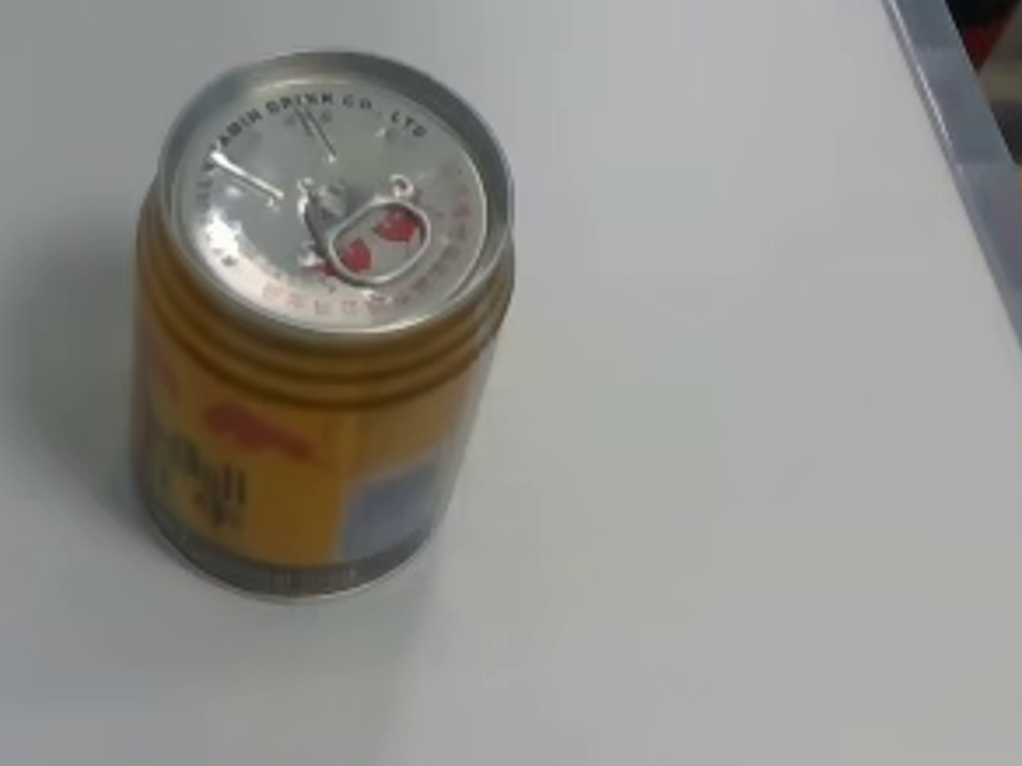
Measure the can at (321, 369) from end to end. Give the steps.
Real size ≈ 10.3 cm
Edge pixels: (316, 597), (330, 55)
Size in pixels = sqrt((330 - 316)^2 + (597 - 55)^2) = 542 px
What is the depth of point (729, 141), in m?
0.47
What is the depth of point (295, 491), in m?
0.36
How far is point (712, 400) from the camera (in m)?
0.43
